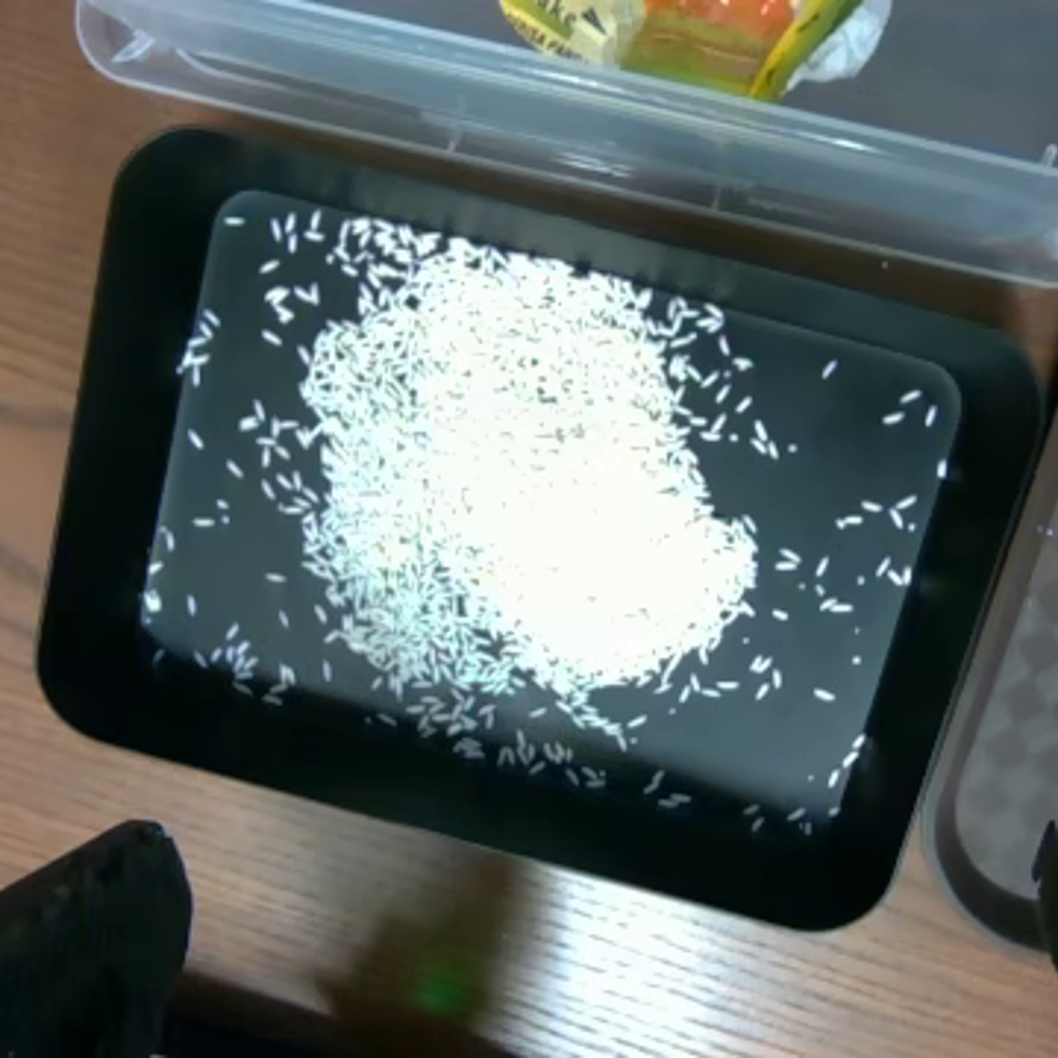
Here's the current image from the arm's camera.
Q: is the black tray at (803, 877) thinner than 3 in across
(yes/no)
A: No.
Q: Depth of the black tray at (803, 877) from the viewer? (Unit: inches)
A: Roughly 12 in.
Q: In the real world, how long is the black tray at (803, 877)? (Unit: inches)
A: Roughly 11 in.
